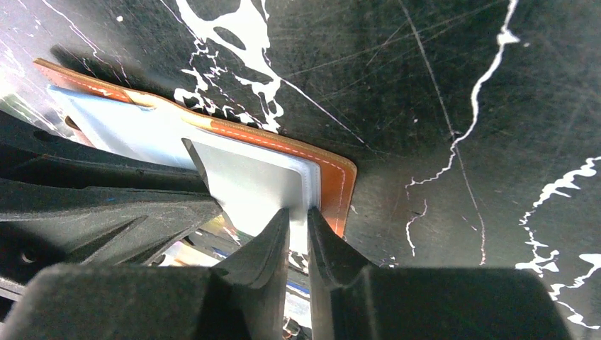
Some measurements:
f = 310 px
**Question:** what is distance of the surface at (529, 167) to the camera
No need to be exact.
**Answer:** Around 3 in.

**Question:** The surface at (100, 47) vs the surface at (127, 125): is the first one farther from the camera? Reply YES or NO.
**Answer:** NO.

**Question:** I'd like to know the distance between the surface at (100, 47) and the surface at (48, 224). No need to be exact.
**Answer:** Around 3 in.

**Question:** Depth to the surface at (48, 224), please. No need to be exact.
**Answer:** Around 5 in.

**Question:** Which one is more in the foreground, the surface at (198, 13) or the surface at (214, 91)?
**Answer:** The surface at (198, 13).

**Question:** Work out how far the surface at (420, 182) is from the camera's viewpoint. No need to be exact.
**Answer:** Around 4 in.

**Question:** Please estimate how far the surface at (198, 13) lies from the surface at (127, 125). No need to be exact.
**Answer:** Around 3 in.

